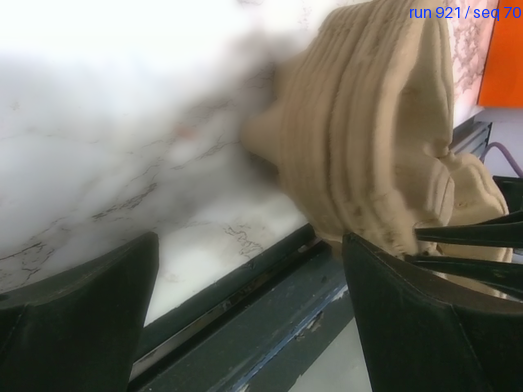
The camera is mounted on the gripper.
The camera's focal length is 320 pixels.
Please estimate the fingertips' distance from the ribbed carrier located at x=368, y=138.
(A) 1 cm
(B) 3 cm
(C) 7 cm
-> C
